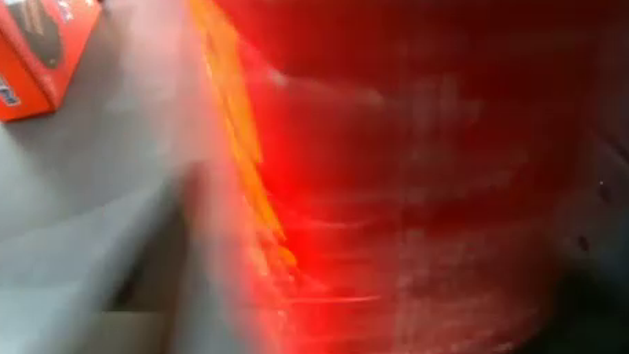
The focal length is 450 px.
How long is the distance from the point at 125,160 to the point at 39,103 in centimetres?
8.7

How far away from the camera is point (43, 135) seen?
30.1cm

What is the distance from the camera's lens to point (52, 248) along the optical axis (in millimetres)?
227

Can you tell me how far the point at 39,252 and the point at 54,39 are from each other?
0.176m

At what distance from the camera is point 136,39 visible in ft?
1.274

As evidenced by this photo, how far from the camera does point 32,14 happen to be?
299 millimetres

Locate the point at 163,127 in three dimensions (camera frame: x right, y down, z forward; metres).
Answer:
(-0.098, -0.032, 0.291)

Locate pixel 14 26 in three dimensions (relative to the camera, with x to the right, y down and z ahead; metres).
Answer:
(-0.183, -0.092, 0.275)

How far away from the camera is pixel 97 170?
0.879 ft

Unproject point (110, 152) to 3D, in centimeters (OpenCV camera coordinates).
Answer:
(-12.7, -1.5, 28.0)

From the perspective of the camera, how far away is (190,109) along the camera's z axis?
11.84 inches

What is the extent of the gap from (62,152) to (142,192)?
0.261 ft

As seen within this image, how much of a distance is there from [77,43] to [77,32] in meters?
0.012

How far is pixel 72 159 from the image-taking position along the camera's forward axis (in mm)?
279

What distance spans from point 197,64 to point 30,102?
11.6 cm

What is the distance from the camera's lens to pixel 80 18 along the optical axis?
37.8 cm

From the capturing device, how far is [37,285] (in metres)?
0.210

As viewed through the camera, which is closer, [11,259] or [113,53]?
[11,259]
